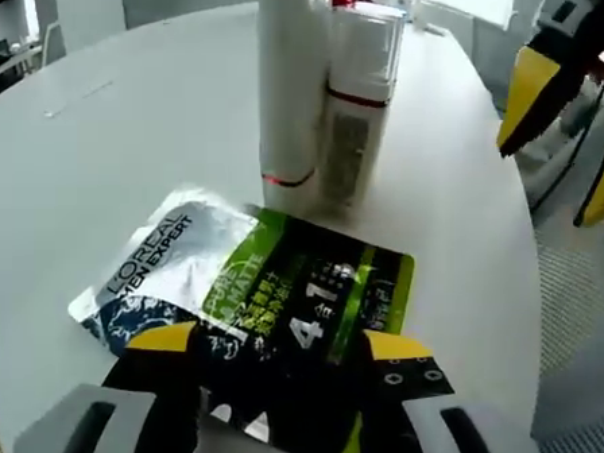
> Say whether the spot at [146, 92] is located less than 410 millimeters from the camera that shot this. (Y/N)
Y
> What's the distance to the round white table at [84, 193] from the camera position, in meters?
About 0.175 meters
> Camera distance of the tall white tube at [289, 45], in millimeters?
About 94 millimeters
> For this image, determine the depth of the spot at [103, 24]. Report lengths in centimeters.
About 164.4 centimeters
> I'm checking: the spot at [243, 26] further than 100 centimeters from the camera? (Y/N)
N
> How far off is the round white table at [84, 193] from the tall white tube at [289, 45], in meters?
About 0.190 meters
